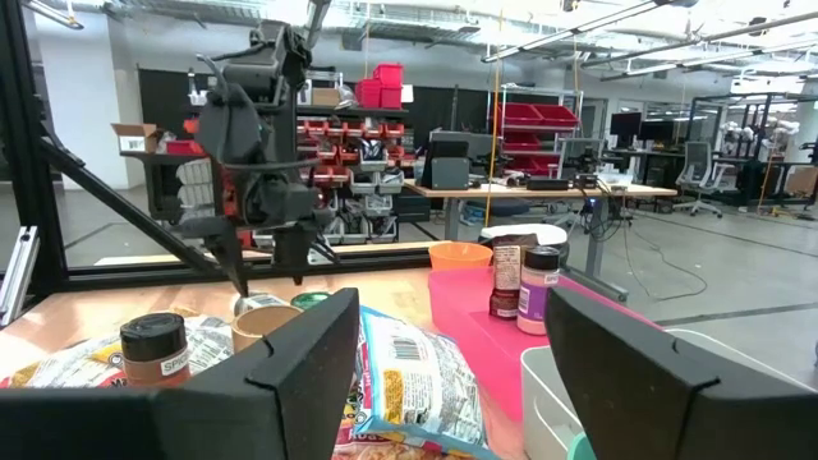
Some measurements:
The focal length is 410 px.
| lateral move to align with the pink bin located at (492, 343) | Right by 2.7 in. |
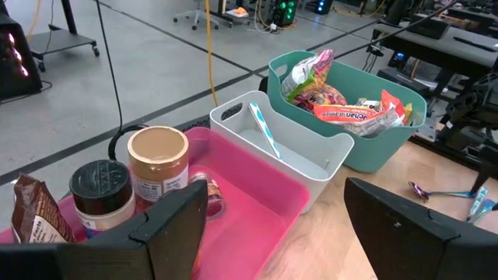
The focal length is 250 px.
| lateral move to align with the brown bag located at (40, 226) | Left by 6.3 in. |
